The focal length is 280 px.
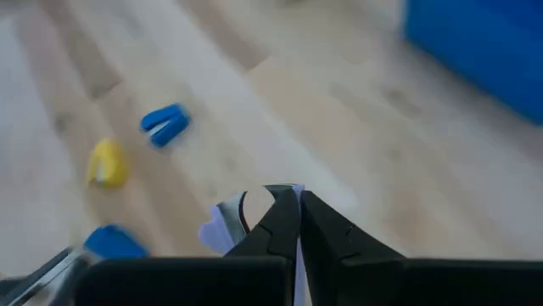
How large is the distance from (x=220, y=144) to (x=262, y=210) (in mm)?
67

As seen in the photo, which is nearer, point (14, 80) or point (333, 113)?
point (333, 113)

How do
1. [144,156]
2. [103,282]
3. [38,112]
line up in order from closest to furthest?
1. [103,282]
2. [144,156]
3. [38,112]

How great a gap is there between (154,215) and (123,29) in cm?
22.0

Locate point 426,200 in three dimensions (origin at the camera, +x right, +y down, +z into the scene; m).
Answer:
(0.106, 0.032, 0.189)

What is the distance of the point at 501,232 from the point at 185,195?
222 millimetres

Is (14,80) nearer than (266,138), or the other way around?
(266,138)

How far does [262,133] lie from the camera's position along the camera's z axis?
0.229 metres

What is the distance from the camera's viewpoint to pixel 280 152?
0.724 feet

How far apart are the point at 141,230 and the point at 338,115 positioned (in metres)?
0.183

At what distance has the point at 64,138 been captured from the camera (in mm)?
266

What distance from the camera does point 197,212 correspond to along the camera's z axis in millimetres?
215

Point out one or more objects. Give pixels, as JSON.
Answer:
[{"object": "small lilac stapler", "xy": [221, 228]}]

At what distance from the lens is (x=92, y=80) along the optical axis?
287 millimetres

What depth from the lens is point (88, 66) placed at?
0.970 feet

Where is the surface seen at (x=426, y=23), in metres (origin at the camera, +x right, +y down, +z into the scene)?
(0.114, -0.097, 0.202)

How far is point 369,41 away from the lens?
0.795 ft

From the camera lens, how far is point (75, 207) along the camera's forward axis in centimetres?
23.7
